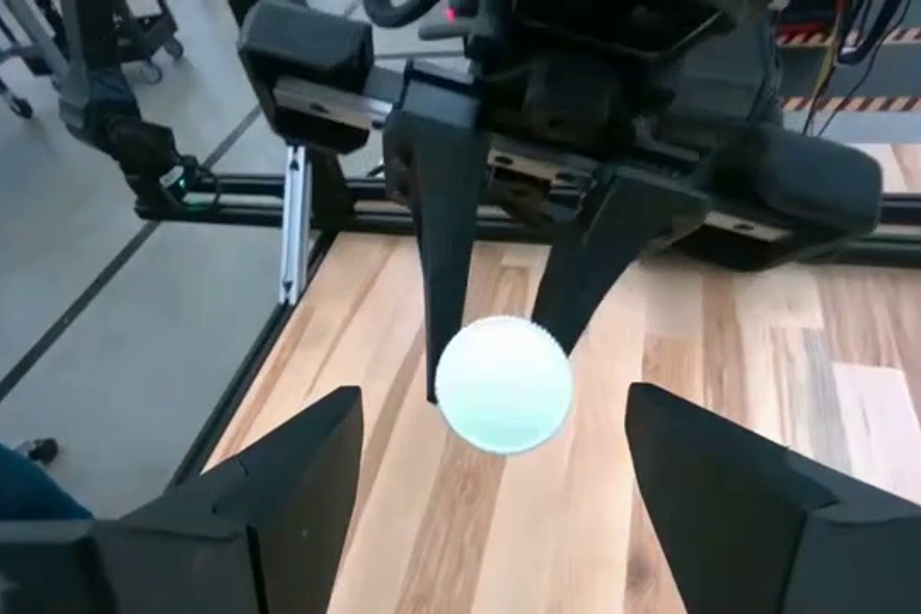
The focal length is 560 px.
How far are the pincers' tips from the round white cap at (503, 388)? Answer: approximately 4mm
